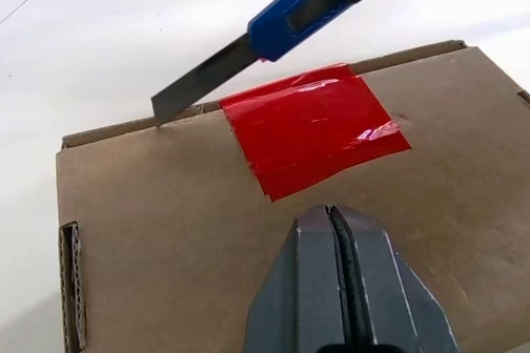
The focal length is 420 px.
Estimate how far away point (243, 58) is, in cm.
12.2
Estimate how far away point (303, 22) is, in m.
0.113
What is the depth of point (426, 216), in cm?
11.0
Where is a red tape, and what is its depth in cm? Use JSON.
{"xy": [308, 125], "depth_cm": 13.2}
